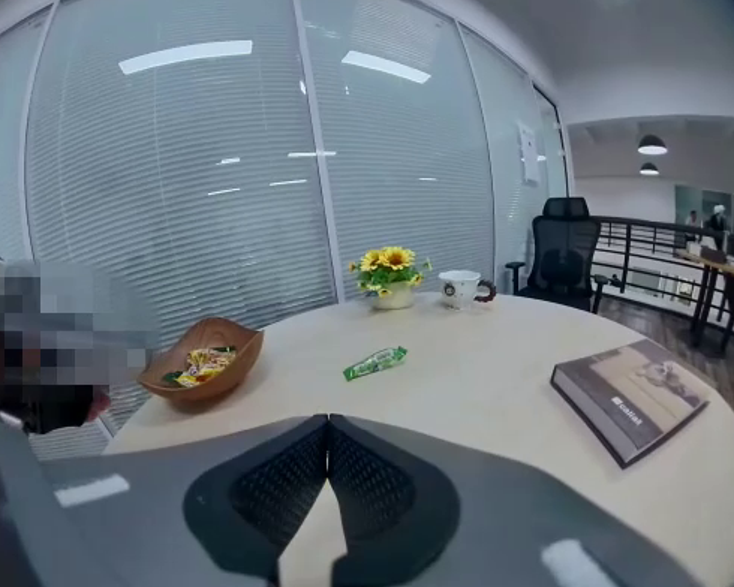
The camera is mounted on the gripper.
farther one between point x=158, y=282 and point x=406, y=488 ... Point x=158, y=282.
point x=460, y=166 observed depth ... 109 centimeters.
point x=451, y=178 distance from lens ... 107 centimeters.
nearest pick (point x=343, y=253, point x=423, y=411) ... Point x=423, y=411.
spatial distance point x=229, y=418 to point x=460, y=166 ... 137 centimeters.
